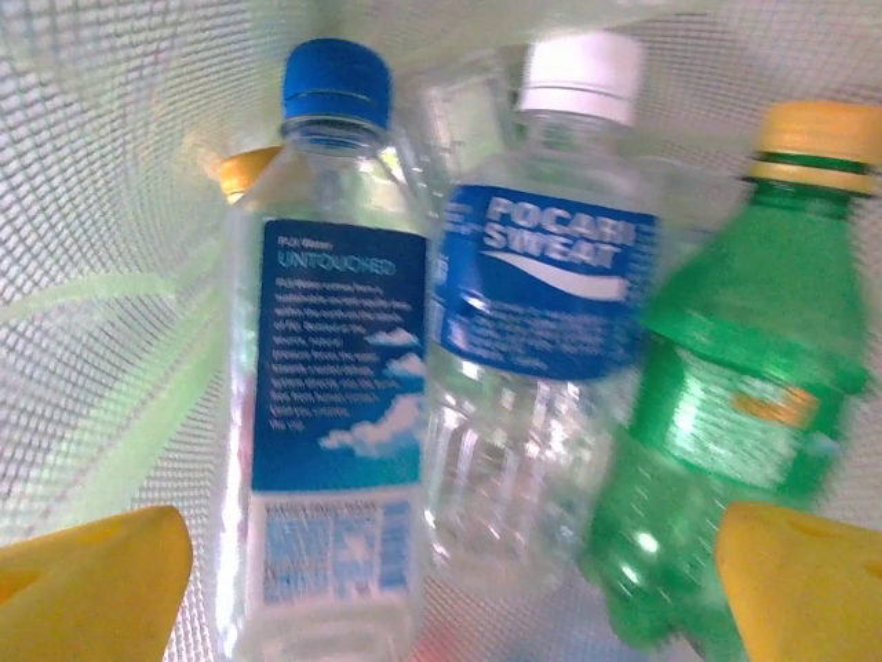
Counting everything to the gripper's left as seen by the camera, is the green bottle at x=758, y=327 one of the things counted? No
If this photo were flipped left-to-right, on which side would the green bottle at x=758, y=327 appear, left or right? Left
